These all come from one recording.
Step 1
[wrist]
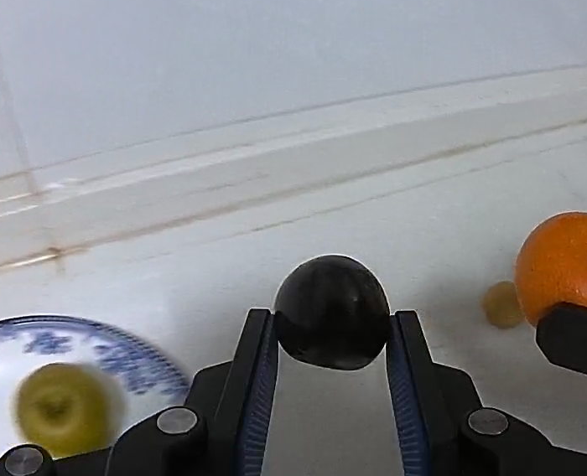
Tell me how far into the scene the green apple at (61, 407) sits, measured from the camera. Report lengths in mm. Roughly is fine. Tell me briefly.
Depth: 211 mm.

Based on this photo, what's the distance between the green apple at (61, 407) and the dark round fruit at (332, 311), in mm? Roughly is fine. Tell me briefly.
I get 160 mm.

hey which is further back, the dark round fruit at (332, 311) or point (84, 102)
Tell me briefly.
The more distant is point (84, 102).

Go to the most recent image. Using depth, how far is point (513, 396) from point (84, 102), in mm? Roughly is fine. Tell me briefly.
Around 315 mm, point to point.

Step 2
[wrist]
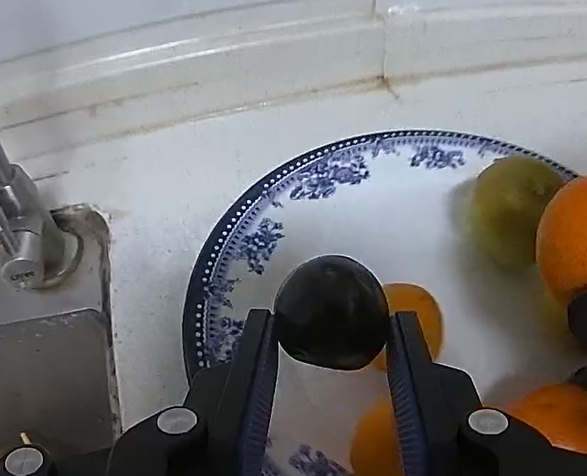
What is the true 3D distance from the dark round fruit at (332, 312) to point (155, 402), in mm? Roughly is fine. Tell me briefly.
That's roughly 111 mm.

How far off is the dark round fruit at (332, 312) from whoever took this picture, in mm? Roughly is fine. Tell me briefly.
118 mm.

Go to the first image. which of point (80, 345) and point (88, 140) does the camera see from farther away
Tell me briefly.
That would be point (88, 140).

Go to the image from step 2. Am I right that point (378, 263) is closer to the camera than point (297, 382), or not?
no

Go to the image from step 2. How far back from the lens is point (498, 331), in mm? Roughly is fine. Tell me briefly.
Looks like 201 mm.

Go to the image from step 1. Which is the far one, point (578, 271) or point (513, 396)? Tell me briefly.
Looks like point (513, 396).

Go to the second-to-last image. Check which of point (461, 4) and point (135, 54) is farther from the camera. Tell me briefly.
My answer is point (461, 4).

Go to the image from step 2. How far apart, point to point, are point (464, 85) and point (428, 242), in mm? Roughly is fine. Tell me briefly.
approx 153 mm

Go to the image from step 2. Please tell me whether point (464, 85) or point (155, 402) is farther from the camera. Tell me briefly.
The farther one is point (464, 85).

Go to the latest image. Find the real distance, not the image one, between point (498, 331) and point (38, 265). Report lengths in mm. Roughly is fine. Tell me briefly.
206 mm

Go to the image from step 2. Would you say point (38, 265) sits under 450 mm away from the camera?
yes

